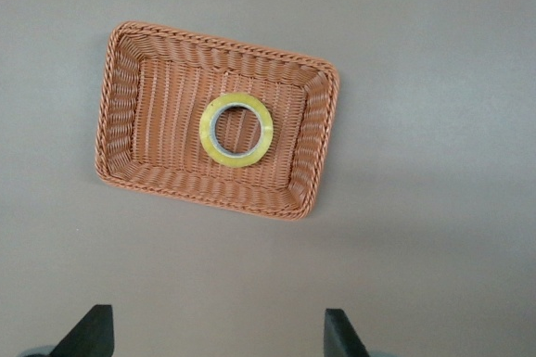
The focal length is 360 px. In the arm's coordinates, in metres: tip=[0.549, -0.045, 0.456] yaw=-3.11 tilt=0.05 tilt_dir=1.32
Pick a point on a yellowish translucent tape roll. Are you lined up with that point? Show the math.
Yellowish translucent tape roll: pixel (222, 104)
Spot straight below the gripper: (239, 194)
Gap right in the image ~ -0.023 m
Gap up in the image ~ 0.141 m
Image right, in the arm's axes = (cos(yaw), sin(yaw)) = (cos(-3.11), sin(-3.11)) = (-1.000, -0.032)
Image up, in the arm's axes = (-sin(yaw), cos(yaw)) = (0.032, -1.000)
Move = gap right * image right + gap up * image up = -0.023 * (-1.000, -0.032) + 0.141 * (0.032, -1.000) = (0.028, -0.140) m
Goal = tip + move = (0.549, -0.045) + (0.028, -0.140) = (0.577, -0.185) m
Length of the move = sqrt(0.028**2 + (-0.140)**2) = 0.143 m
Lined up (within 0.02 m)? 0.143 >= 0.02, so no
